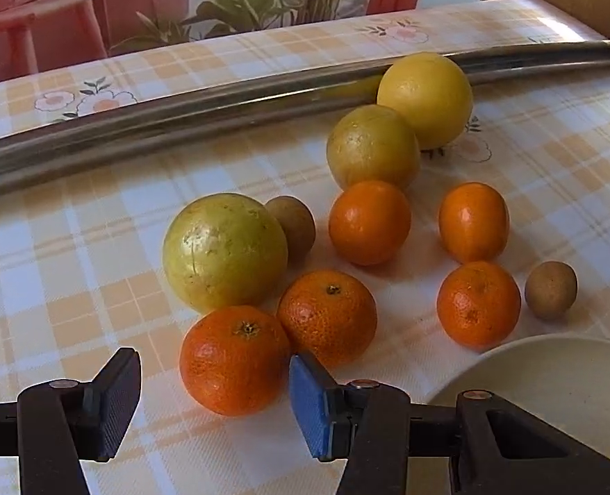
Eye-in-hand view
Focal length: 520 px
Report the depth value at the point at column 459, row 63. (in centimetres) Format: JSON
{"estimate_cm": 34.2}
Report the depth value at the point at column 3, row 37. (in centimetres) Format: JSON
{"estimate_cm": 53.4}
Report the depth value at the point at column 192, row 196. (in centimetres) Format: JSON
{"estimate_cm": 25.2}
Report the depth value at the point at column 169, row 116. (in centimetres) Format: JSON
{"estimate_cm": 26.0}
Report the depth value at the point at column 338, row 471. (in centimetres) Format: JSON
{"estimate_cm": 16.9}
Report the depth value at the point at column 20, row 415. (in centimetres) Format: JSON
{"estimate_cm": 7.9}
